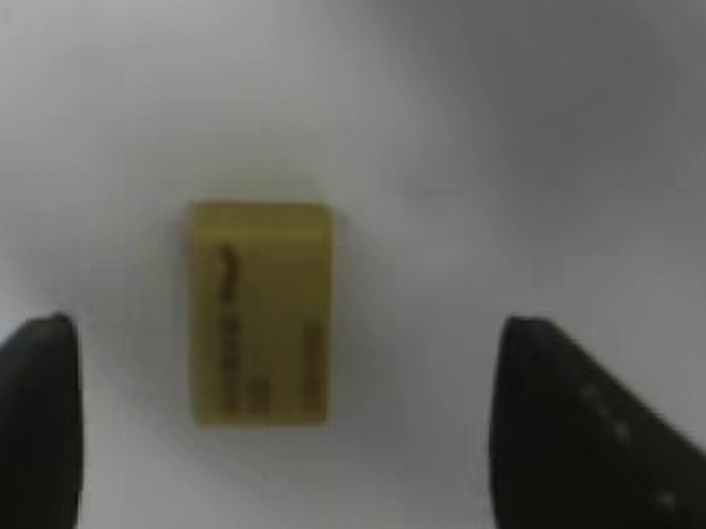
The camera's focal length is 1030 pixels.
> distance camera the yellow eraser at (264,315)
roughly 15 centimeters
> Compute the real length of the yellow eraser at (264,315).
roughly 3 centimeters
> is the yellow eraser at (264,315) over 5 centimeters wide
nope
